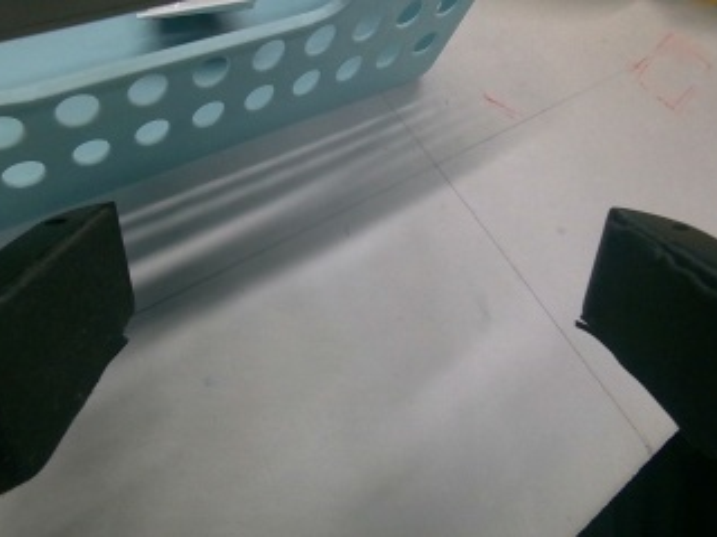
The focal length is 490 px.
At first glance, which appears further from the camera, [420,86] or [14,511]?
[420,86]

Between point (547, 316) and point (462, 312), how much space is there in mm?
29

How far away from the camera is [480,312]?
0.491ft

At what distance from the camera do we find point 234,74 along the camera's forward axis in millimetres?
115

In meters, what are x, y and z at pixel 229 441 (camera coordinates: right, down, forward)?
(-0.031, 0.042, 0.116)

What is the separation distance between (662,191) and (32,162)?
20.8 centimetres

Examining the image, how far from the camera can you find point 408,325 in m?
0.141

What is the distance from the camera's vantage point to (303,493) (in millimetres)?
116

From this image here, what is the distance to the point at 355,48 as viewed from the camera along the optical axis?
5.32 inches

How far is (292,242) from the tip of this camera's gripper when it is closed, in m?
0.038

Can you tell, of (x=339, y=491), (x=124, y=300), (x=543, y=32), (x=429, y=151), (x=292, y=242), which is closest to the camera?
(x=124, y=300)

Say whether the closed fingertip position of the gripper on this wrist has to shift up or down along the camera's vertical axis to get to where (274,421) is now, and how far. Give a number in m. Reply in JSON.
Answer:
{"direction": "down", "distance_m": 0.043}

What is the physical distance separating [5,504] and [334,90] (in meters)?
0.137

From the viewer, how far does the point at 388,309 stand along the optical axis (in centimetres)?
14.1

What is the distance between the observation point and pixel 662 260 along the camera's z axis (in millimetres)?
75

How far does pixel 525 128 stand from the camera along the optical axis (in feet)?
0.610

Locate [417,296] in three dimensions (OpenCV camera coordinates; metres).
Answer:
(0.017, 0.008, 0.146)

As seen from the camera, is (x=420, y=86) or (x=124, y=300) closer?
(x=124, y=300)

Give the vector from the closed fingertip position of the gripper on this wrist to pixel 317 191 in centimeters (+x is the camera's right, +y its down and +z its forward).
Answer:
(-1.0, -1.9, 4.3)

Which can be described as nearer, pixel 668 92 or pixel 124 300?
pixel 124 300

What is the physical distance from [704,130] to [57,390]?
0.823ft

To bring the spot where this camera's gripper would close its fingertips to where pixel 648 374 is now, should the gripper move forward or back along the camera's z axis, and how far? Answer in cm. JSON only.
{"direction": "back", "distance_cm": 2.6}

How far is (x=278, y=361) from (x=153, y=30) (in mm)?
113

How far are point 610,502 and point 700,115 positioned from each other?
0.171 metres

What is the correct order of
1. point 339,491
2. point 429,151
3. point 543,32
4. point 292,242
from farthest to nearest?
point 543,32
point 429,151
point 292,242
point 339,491

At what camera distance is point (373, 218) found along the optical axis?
152mm

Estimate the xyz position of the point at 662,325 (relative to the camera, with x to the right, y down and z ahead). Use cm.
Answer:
(4.6, 0.9, 7.7)
